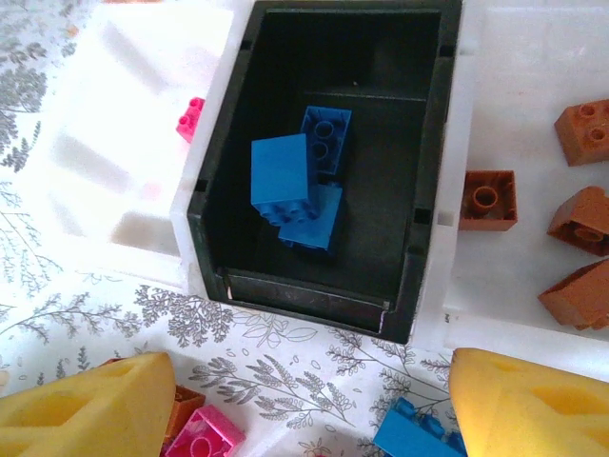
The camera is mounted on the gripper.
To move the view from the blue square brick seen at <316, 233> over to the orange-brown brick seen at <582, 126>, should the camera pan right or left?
Right
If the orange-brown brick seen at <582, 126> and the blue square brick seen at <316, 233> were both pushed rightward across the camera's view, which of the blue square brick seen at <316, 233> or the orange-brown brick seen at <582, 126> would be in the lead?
The orange-brown brick
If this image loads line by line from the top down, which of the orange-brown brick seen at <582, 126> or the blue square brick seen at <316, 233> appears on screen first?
The orange-brown brick
